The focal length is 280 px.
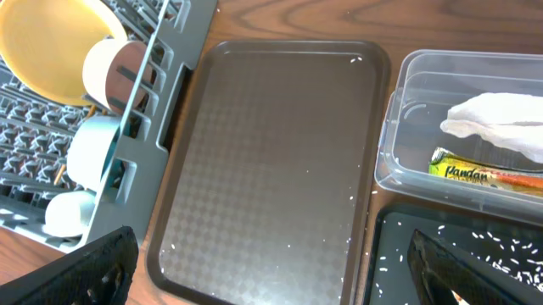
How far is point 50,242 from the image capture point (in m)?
0.373

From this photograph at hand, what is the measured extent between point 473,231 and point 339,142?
0.182m

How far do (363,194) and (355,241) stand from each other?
60 millimetres

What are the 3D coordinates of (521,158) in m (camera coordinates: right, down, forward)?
(0.282, 0.007, 0.305)

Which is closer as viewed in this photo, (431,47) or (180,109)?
(431,47)

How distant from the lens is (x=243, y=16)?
49.1 centimetres

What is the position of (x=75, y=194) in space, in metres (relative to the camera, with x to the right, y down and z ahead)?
(-0.267, 0.060, 0.378)

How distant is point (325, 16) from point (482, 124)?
0.274m

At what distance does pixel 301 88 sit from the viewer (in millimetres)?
417

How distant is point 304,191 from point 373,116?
140 millimetres

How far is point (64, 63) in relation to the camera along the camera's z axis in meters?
0.433

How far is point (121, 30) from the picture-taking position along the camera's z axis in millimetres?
478

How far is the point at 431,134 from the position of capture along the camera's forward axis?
342 millimetres

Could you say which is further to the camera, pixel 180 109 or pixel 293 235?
pixel 180 109

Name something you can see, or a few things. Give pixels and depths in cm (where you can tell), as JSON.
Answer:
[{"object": "napkin", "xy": [501, 114], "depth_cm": 29.6}, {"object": "clear tub", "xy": [408, 127]}]

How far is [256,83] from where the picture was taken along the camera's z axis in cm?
44.4

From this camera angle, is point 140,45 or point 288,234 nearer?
point 288,234

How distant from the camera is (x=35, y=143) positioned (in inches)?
21.09
